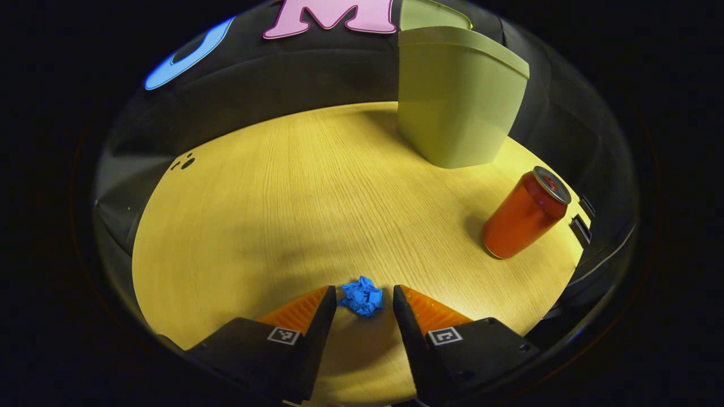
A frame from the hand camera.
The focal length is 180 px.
What is the distance between the camera and the crumpled paper @ (361, 296)?
(a) 23.0 centimetres
(b) 13.3 centimetres
(b)

Estimate how far the spot at (430, 269) lies from the crumpled paper @ (361, 296) in the physical scene.
(a) 7.7 centimetres
(b) 3.0 centimetres
(c) 4.8 centimetres
(a)

Please tell me the depth of the garbage bin @ (455, 96) as seen from the camera.
(a) 17.2 centimetres
(b) 66.8 centimetres
(c) 8.7 centimetres
(d) 33.9 centimetres
(a)

Taking 50 centimetres as the threshold, is the spot at (454, 131) beyond it from the camera?
(a) Yes
(b) No
(b)

Estimate the distance between the camera and the spot at (243, 125).
(a) 39.3 centimetres
(b) 12.8 centimetres
(c) 7.3 centimetres
(d) 22.4 centimetres
(a)

